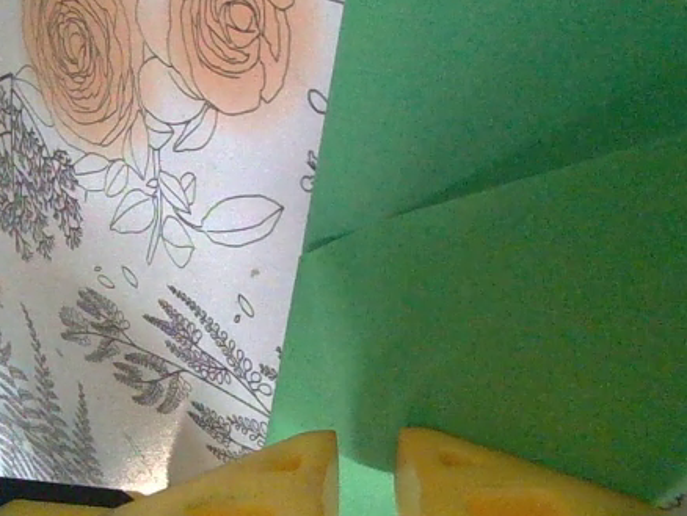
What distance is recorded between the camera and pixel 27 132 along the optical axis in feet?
0.450

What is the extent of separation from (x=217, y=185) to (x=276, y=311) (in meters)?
0.023

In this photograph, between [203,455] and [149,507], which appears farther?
[203,455]

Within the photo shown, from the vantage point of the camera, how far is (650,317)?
0.204 ft

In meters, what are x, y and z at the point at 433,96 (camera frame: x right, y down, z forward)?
(0.011, -0.019, 0.071)

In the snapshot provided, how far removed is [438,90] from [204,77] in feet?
0.141

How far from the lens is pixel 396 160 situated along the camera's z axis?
0.077 m

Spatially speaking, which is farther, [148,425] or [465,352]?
[148,425]

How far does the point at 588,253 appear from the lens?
0.064 m

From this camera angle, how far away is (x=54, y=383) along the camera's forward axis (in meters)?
0.171

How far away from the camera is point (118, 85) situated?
4.36 inches

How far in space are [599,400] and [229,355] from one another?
68mm

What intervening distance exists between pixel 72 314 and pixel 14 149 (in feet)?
0.135

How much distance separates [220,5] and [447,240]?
1.94 inches

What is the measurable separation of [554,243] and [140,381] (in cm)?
10.5

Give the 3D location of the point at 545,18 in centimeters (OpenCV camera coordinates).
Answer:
(2.1, -2.4, 6.0)

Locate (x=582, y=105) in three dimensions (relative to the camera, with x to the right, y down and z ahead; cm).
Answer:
(2.4, -1.5, 6.1)

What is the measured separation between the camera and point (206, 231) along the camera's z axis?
0.354 feet

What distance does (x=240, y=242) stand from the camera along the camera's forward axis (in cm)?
10.3

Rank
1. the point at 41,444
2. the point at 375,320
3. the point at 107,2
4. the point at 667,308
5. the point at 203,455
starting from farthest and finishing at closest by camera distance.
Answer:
the point at 41,444 > the point at 203,455 > the point at 107,2 > the point at 375,320 > the point at 667,308

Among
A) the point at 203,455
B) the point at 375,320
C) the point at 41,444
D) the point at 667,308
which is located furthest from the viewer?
the point at 41,444

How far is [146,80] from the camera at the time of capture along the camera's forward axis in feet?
0.345

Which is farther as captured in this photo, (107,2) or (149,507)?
(107,2)
